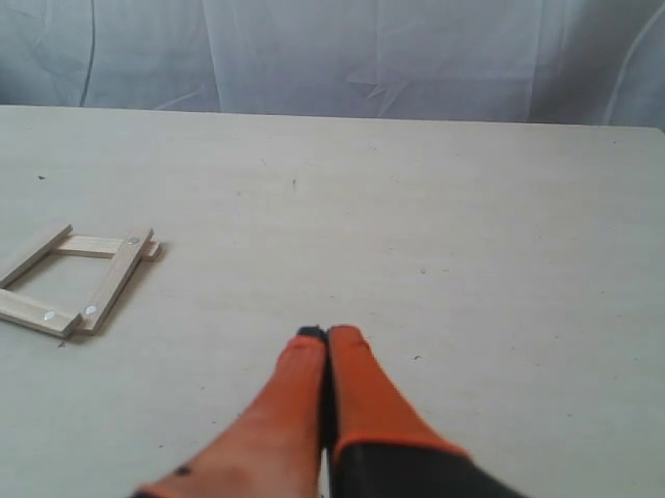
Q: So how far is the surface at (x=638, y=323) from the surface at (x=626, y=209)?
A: 0.163 m
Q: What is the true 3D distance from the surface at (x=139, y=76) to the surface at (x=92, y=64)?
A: 0.077 m
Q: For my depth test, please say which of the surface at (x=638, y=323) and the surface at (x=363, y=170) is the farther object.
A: the surface at (x=363, y=170)
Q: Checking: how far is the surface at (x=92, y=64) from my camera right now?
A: 0.827 m
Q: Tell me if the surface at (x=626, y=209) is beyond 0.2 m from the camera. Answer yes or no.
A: yes
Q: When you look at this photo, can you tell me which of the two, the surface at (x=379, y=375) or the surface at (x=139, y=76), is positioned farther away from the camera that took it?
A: the surface at (x=139, y=76)
